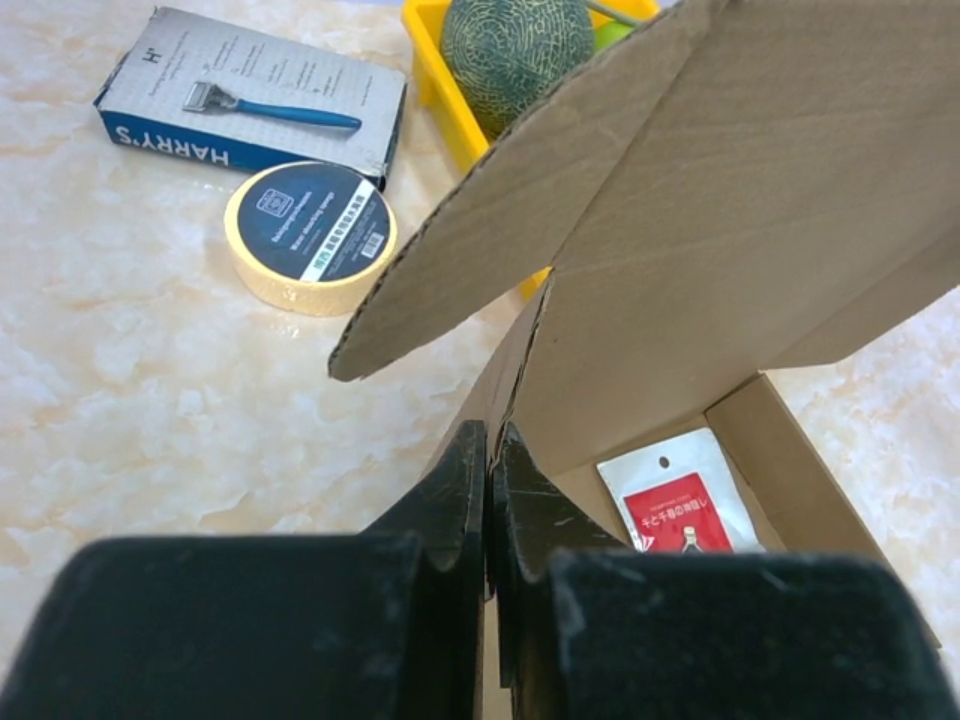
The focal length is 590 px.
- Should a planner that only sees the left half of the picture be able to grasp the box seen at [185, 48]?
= yes
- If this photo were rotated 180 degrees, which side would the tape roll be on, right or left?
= right
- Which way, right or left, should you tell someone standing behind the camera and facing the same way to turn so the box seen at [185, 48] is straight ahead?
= left
